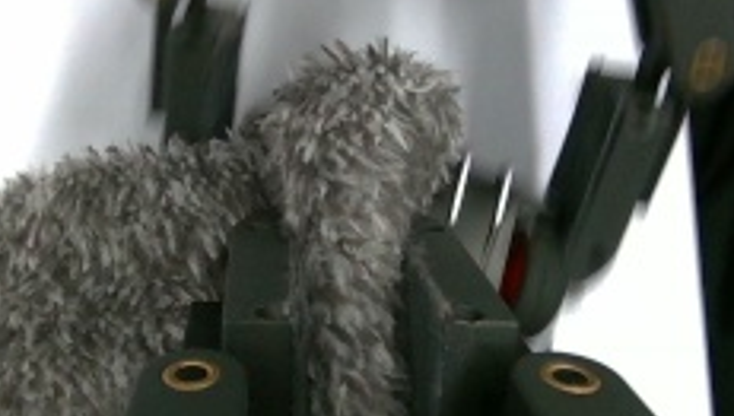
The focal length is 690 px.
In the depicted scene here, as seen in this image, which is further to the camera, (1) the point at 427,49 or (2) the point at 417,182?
(1) the point at 427,49

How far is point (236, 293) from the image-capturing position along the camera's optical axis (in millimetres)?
73

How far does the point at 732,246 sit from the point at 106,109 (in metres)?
0.22

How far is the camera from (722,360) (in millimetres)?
237

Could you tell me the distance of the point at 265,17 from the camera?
169mm

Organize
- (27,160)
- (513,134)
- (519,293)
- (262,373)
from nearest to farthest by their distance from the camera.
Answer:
(262,373)
(519,293)
(27,160)
(513,134)

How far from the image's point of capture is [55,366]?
80 millimetres

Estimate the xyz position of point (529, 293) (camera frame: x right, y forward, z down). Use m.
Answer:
(0.028, 0.128, 0.015)

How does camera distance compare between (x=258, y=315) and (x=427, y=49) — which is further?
(x=427, y=49)

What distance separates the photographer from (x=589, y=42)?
18.1 centimetres

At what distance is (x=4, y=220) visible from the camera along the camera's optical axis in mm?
87

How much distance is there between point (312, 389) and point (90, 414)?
0.091 feet

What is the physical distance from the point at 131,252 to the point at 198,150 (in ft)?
0.09

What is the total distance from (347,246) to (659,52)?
0.07m

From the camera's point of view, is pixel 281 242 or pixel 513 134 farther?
pixel 513 134

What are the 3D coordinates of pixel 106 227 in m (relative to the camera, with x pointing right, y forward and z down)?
(-0.034, 0.086, 0.002)

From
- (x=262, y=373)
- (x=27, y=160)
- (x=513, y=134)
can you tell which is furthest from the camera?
(x=513, y=134)

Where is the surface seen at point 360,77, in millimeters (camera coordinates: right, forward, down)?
(-1, 84, -16)

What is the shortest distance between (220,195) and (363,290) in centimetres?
2.6

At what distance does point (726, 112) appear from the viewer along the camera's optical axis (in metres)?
0.30

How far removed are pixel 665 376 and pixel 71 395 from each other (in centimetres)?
13.3

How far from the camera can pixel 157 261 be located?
86 millimetres

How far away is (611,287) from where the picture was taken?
0.17 m
